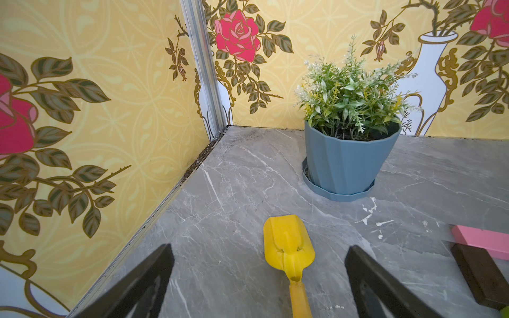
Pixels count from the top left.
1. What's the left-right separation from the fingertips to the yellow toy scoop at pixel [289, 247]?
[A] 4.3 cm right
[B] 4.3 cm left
A
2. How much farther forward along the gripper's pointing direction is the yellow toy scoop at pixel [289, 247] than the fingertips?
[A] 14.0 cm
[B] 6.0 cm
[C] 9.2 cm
C
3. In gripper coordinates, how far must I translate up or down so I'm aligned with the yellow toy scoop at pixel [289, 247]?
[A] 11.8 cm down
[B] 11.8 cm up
A
